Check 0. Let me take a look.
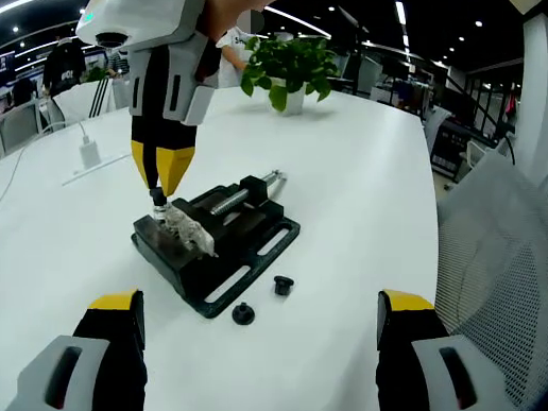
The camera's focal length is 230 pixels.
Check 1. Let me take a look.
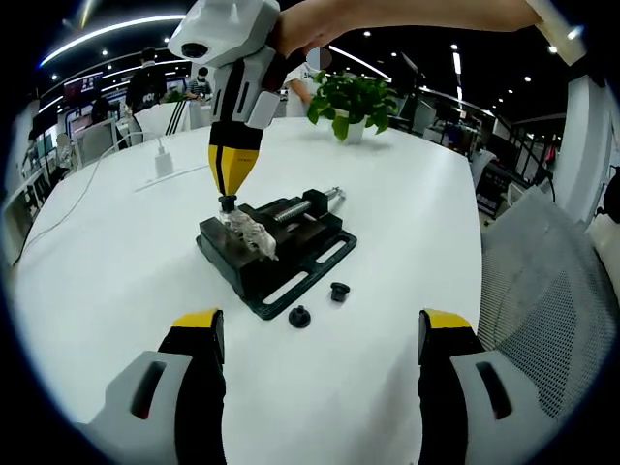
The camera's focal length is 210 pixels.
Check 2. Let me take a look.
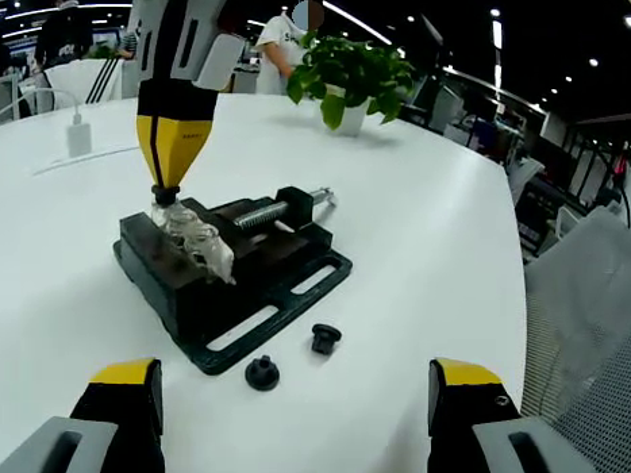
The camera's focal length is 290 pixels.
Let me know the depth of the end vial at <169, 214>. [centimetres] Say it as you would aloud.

sixteen centimetres

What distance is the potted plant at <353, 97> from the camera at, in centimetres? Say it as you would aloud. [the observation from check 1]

sixty-two centimetres

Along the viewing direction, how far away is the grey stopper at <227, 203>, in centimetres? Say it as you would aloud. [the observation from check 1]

eighteen centimetres

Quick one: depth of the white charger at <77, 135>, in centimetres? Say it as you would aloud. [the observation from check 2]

twenty-nine centimetres

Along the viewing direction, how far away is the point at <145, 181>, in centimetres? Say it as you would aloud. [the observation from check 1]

thirty-three centimetres

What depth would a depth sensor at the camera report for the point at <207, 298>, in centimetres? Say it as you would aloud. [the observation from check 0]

eighteen centimetres

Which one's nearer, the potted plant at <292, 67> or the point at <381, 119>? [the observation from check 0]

the potted plant at <292, 67>

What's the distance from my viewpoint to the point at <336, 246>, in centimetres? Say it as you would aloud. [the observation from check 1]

twenty-five centimetres

